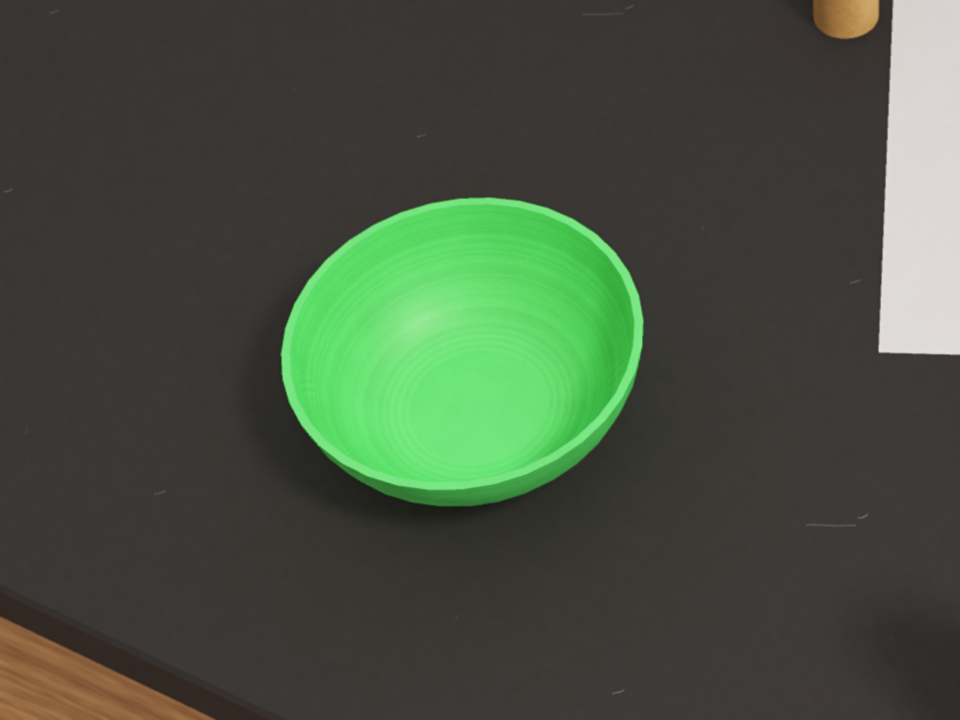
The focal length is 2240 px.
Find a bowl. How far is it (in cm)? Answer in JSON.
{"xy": [463, 350], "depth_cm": 86.6}
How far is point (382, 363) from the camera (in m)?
0.861
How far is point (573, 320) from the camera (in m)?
0.853
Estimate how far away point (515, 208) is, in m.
0.849
